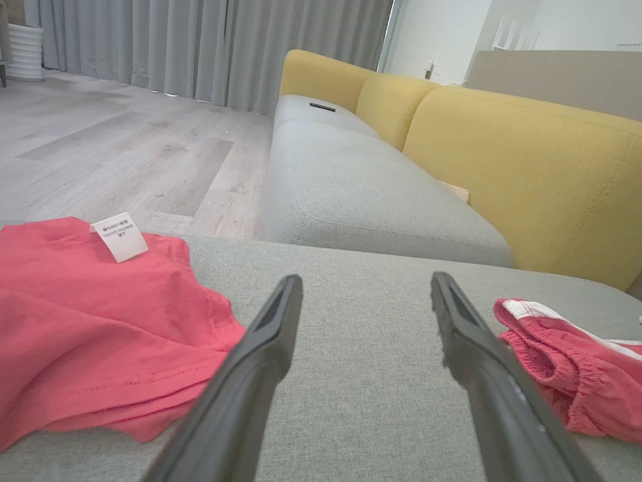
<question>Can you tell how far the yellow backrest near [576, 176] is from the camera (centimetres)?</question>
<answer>approx. 71.8 centimetres</answer>
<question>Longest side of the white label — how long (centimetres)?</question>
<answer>approx. 3.4 centimetres</answer>
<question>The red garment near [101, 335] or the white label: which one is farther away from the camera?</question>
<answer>the white label</answer>
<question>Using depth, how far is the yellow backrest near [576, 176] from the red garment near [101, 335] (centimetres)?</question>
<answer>approx. 85.2 centimetres</answer>
